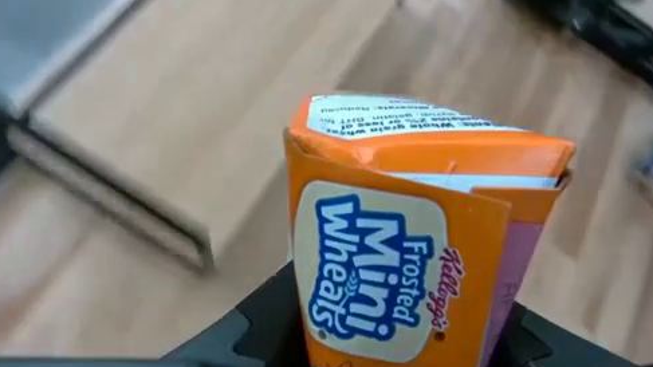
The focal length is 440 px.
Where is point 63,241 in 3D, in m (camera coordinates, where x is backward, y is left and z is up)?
(-0.378, 0.230, -0.051)

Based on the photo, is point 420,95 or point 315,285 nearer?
point 315,285

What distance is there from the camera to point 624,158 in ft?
1.843

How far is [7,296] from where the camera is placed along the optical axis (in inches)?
13.99

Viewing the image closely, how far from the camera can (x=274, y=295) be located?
3.11 inches

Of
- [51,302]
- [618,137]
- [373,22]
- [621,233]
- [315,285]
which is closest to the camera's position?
[315,285]

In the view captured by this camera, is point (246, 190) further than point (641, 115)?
No

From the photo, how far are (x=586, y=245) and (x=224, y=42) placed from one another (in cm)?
46.6

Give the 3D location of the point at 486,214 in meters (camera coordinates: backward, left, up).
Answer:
(-0.053, -0.020, -0.004)

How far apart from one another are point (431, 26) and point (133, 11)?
0.346m

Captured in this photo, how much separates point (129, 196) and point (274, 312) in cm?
32.5

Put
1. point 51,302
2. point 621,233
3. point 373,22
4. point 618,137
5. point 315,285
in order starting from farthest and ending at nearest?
point 618,137, point 621,233, point 373,22, point 51,302, point 315,285

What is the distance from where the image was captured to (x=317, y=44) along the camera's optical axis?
1.475 ft

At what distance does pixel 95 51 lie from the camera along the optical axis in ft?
1.305

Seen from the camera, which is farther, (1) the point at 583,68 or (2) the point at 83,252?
(1) the point at 583,68

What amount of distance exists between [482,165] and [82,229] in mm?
408

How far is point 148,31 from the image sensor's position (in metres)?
0.410

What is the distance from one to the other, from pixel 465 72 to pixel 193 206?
37.1 cm

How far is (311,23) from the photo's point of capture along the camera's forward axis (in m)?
0.457

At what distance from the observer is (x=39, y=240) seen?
37.4 centimetres

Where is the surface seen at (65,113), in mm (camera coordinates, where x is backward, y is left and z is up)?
(-366, 219, 59)

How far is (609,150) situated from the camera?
560 mm

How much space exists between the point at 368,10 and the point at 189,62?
0.202m
